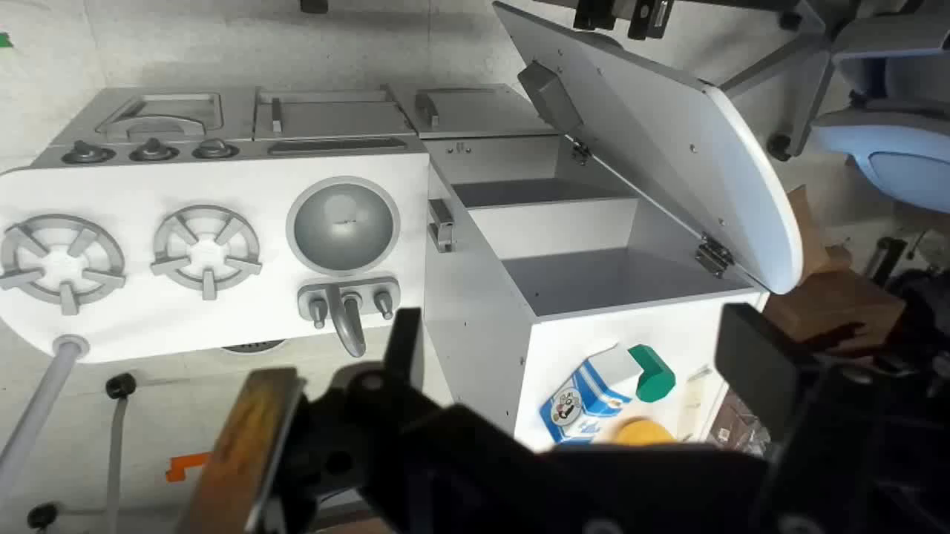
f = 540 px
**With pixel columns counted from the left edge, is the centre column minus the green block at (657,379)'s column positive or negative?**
negative

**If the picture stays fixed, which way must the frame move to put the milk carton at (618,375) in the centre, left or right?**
right

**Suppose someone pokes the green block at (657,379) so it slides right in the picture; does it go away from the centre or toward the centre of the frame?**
away from the centre

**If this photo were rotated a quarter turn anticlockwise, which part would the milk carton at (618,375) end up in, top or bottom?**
top

